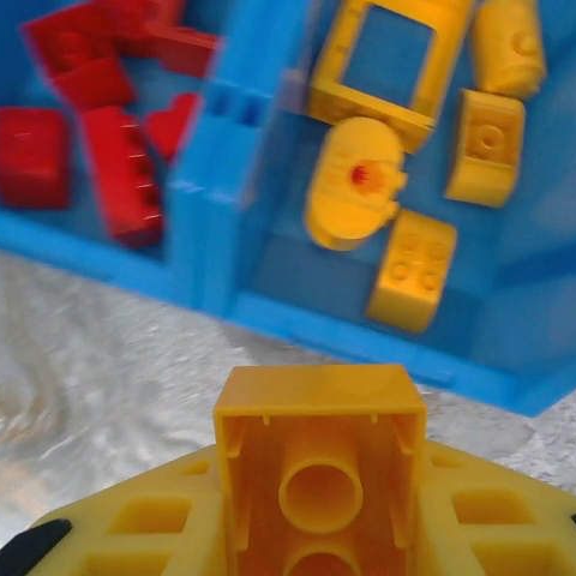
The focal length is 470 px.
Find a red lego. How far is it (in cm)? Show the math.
Location: (121, 168)
Edges: (107, 107), (138, 246)
Size in pixels = √((138 - 107)² + (246 - 107)²) = 142 px
Actual size ≈ 7.0 cm
Depth = focal length × actual size / size in pixels = 470 × 7.0 / 142 = 23.2 cm
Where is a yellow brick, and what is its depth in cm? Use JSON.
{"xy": [321, 414], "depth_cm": 7.2}
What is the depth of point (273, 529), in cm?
8.0
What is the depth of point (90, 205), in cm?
25.2
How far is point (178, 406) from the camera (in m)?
0.246
